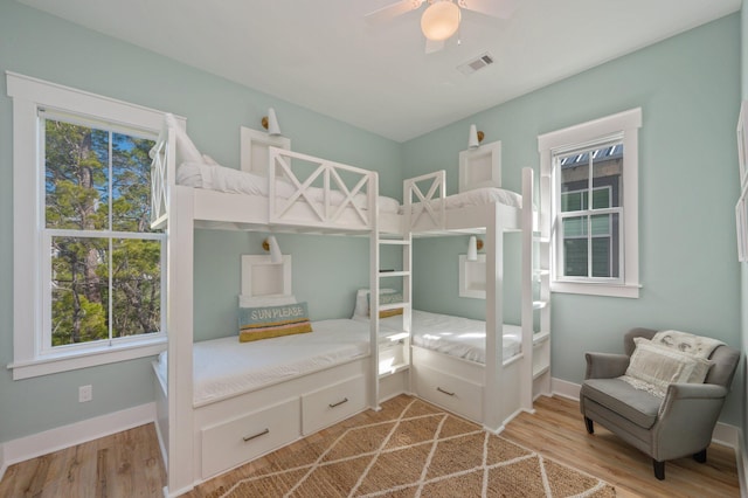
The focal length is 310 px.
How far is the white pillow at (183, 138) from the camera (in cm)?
200.4
